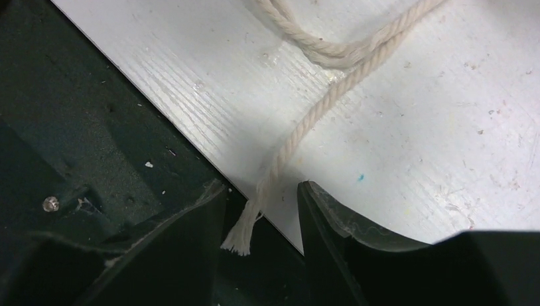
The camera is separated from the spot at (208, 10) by 143 millimetres.
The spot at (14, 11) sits 145 millimetres from the camera.
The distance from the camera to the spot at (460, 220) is 153 millimetres.
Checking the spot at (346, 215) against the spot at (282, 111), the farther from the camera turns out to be the spot at (282, 111).
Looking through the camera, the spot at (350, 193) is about 153 millimetres away.
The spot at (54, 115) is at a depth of 150 millimetres.
